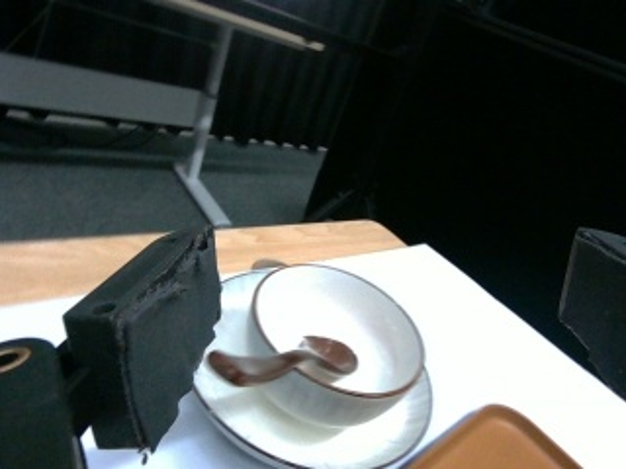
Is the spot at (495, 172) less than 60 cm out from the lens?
no
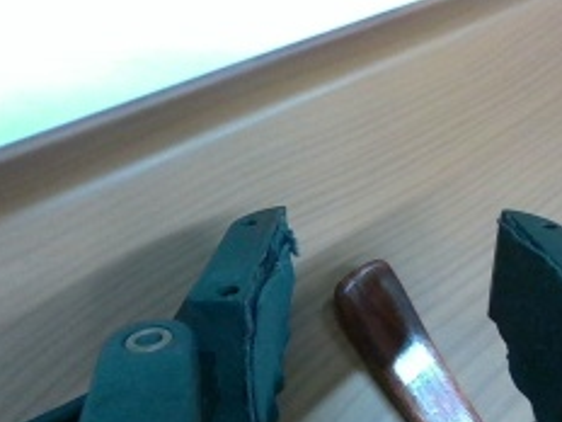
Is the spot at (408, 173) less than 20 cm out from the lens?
yes
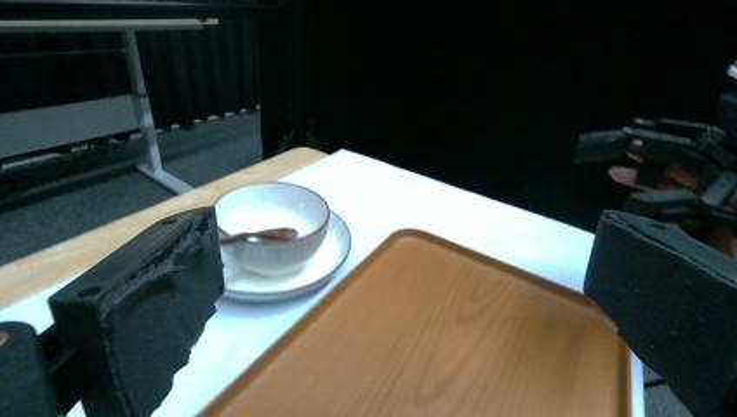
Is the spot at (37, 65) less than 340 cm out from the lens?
yes
